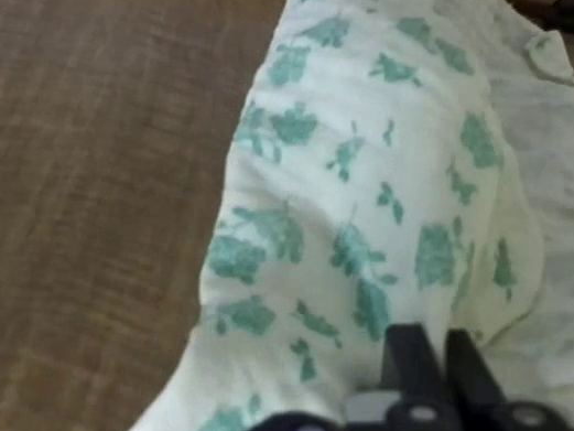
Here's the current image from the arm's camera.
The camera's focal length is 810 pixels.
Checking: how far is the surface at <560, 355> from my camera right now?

Roughly 173 mm.

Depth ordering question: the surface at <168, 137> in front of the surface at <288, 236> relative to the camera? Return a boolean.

False

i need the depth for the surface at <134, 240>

Roughly 200 mm.

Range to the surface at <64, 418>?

Roughly 158 mm.

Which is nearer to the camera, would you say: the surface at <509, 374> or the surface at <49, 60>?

The surface at <509, 374>.

